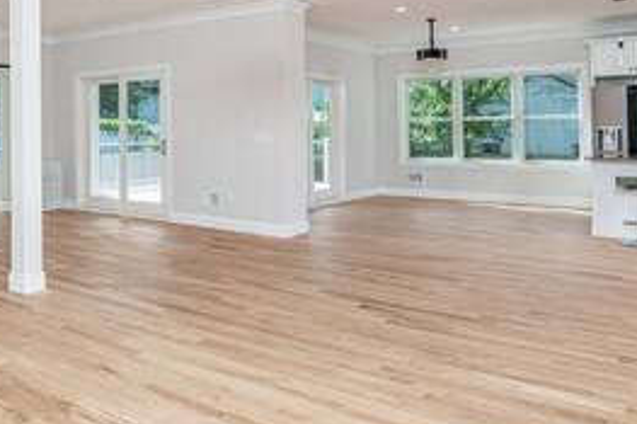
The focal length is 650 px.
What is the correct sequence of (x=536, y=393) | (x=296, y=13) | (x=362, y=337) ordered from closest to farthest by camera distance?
(x=536, y=393)
(x=362, y=337)
(x=296, y=13)

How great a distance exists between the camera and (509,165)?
36.4 ft

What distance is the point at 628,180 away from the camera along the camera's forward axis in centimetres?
766

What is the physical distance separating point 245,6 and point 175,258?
3194mm

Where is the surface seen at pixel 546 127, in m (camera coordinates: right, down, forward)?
(3.24, -1.35, 10.93)

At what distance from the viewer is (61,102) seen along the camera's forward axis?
363 inches

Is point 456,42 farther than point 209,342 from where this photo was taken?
Yes

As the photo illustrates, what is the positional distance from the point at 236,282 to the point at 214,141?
9.94ft

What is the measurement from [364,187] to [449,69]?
7.75ft

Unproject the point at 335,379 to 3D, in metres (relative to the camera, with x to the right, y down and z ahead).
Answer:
(0.04, 0.82, 3.48)

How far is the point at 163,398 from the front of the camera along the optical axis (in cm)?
306

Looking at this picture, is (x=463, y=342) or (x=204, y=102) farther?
(x=204, y=102)

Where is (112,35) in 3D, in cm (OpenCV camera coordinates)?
(-287, -247, 855)

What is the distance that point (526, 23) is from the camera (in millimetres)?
10048

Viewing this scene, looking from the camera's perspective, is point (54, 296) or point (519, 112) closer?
point (54, 296)

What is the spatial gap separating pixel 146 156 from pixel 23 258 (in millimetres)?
4281

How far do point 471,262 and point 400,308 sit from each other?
185 centimetres

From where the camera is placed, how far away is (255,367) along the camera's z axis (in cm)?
355

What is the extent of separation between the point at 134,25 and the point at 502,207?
600cm

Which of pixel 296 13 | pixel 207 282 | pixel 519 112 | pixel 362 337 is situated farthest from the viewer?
pixel 519 112

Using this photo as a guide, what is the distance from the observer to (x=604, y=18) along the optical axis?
1000 cm

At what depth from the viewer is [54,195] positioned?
921cm

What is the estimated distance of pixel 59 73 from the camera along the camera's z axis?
9.19 m
